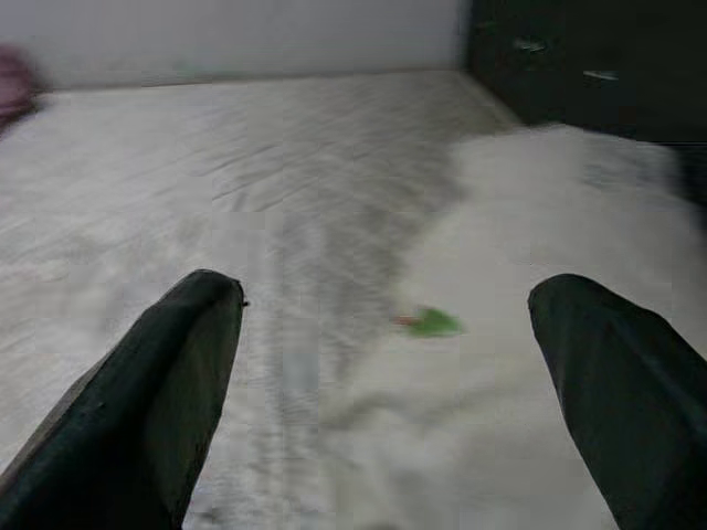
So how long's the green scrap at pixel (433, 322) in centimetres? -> around 5.5 cm
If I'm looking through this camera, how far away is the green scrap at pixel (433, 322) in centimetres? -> That's 40.2 cm.
